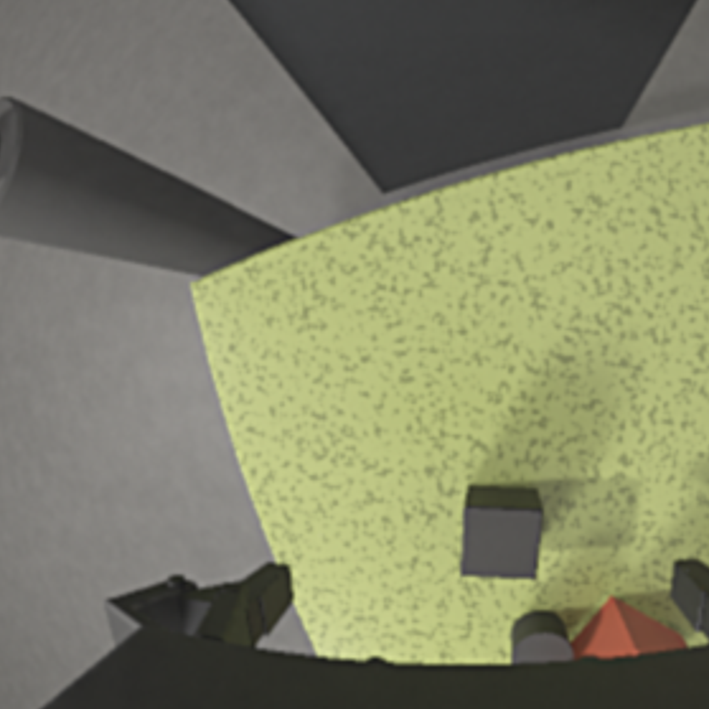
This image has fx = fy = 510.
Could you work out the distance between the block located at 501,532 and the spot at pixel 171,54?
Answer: About 60.2 inches.
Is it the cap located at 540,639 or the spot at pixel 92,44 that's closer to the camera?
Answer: the cap located at 540,639
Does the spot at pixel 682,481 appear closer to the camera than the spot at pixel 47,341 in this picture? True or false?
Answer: True
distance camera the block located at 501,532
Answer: Close to 6.8 inches.
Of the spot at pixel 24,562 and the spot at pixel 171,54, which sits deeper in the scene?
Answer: The spot at pixel 24,562, it's more distant.
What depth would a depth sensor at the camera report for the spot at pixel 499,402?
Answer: Roughly 7.8 inches from the viewpoint.
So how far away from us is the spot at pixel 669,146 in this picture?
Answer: That's 6.9 inches.
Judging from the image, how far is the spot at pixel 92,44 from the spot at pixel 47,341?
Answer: Roughly 37.2 inches in a straight line.
